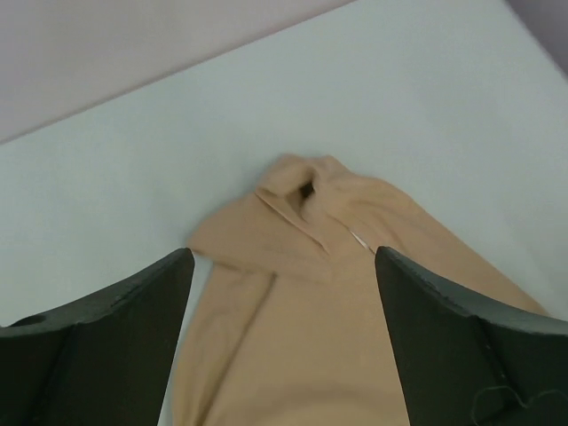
Find the distance between the point at x=303, y=225 and the collar at x=306, y=188.
Answer:
About 47 millimetres
How far is the collar at x=306, y=188 from where the picture was taken?
Answer:
About 436 millimetres
Does the point at x=382, y=104 appear deeper in the image than the point at x=303, y=225?
Answer:
Yes
Quick one: depth of the point at x=225, y=382?
Answer:
About 381 millimetres
So how far away from us is the point at x=366, y=261 in this picture?
Answer:
About 429 millimetres
